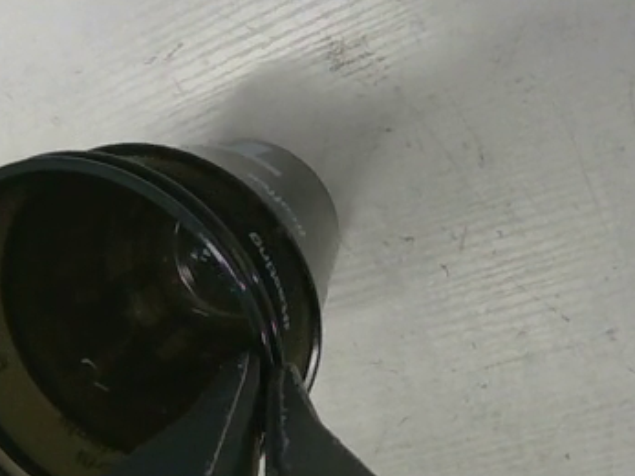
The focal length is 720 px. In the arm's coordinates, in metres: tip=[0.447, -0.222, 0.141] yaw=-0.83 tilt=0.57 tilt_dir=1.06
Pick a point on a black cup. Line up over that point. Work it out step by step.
Black cup: at (94, 282)
Where the gripper would land: (292, 322)
Error right in the image ≈ -0.062 m
Error up in the image ≈ -0.001 m
Image right, in the arm's axes = (cos(yaw), sin(yaw)) = (cos(-0.83), sin(-0.83)) = (0.675, -0.738)
Image up, in the arm's axes = (-sin(yaw), cos(yaw)) = (0.738, 0.675)
Move = error right · image right + error up · image up = -0.062 · (0.675, -0.738) + (-0.001) · (0.738, 0.675) = (-0.043, 0.045) m
Target = tip + move = (0.447, -0.222) + (-0.043, 0.045) = (0.404, -0.177) m
Length of the move = √((-0.043)² + 0.045²) = 0.062 m
Already lined up (within 0.02 m)? 0.062 ≥ 0.02, so no
